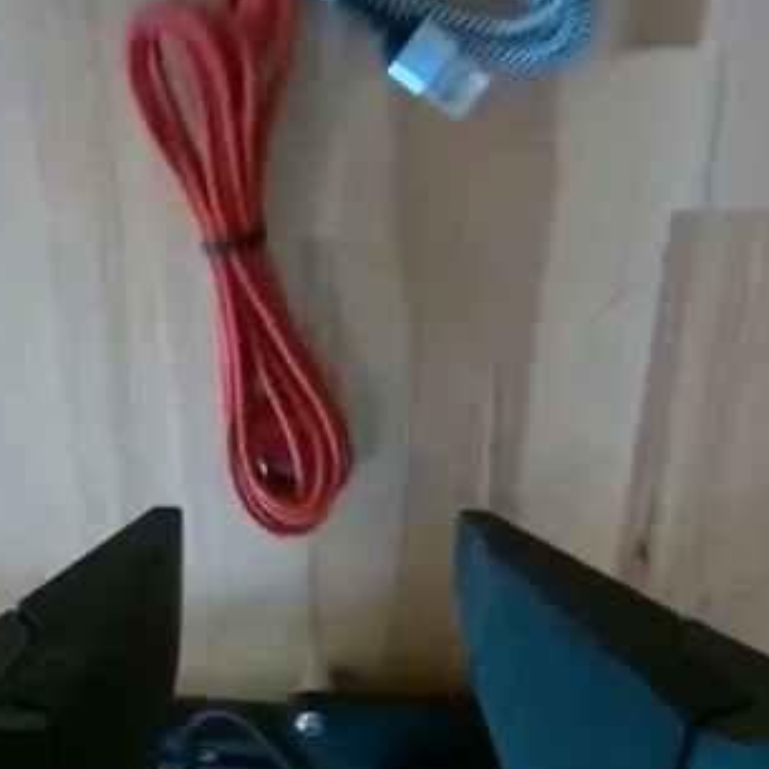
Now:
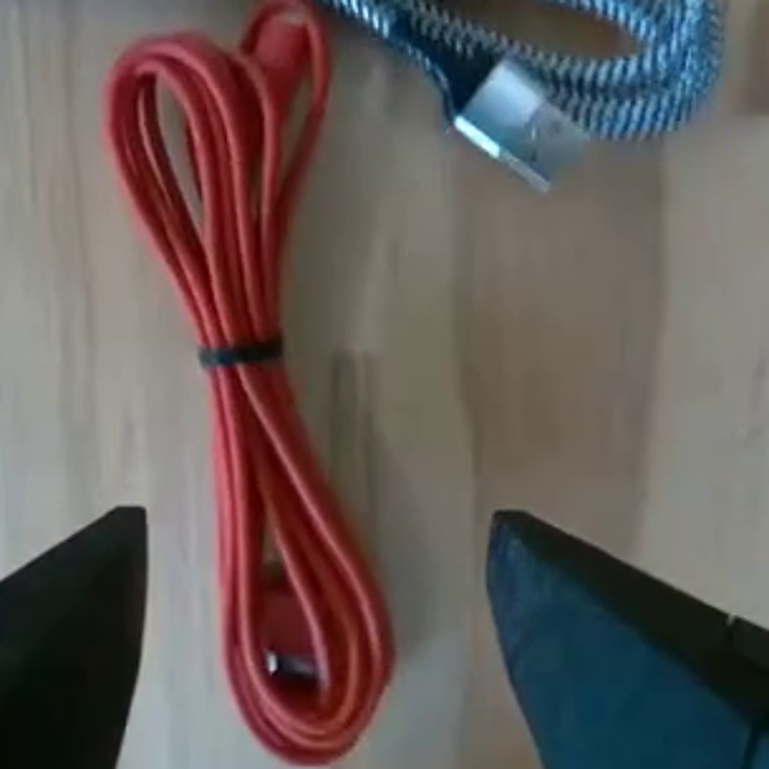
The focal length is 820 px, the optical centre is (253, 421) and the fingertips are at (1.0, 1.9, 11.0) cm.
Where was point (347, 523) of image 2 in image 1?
[316, 368]
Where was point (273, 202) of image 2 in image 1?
[254, 134]
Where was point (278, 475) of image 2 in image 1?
[264, 335]
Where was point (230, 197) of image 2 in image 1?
[222, 131]
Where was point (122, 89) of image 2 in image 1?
[136, 44]
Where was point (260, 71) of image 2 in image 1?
[242, 32]
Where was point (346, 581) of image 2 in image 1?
[315, 410]
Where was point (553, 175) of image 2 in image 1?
[463, 108]
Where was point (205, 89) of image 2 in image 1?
[200, 52]
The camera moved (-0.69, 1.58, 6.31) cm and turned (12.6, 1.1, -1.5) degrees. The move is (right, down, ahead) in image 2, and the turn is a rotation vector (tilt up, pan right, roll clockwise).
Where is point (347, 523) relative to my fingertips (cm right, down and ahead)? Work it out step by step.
In image 1: (316, 368)
Lens distortion: small
Corrected for the turn = (316, 368) rotated by (-12.6, -1.1, 1.5) degrees = (300, 551)
Parallax in x = 300 - 347 = -47 px
Pixels from centre = 300 - 253 = 47 px
Depth = (focal length * move right - pixels from centre * move ahead) / parallax = (820 * (-0.69) - 47 * 6.31) / (-47) = (-565.8 - 296.57) / (-47) = -862.37 / (-47) = 18.3 cm
Right of the camera = (x - centre x) * depth / focal length = (347 - 253) * 18.3 / 820 = 2.1 cm
Down from the camera = (y - centre y) * depth / focal length = (523 - 421) * 18.3 / 820 = 2.3 cm
From the fingertips = (right, down, depth) - fingertips = (2.1, 2.3, 18.3) - (1.0, 1.9, 11.0) = (1.1, 0.4, 7.3) cm
Is that point where the fingertips would close? no
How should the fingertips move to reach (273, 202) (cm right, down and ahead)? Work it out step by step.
In image 1: (254, 134)
Lens distortion: small
Corrected for the turn = (254, 134) rotated by (-12.6, -1.1, 1.5) degrees = (243, 325)
Parallax in y = 325 - 202 = 123 px
Pixels from centre = 325 - 421 = -96 px
Depth = (focal length * move down - pixels from centre * move ahead) / parallax = (820 * 1.58 - (-96) * 6.31) / 123 = (1295.6 - (-605.76)) / 123 = 1901.36 / 123 = 15.5 cm
Right of the camera = (x - centre x) * depth / focal length = (273 - 253) * 15.5 / 820 = 0.4 cm
Down from the camera = (y - centre y) * depth / focal length = (202 - 421) * 15.5 / 820 = -4.1 cm
From the fingertips = (right, down, depth) - fingertips = (0.4, -4.1, 15.5) - (1.0, 1.9, 11.0) = (-0.6, -6.0, 4.5) cm
Is that point where the fingertips would close? no
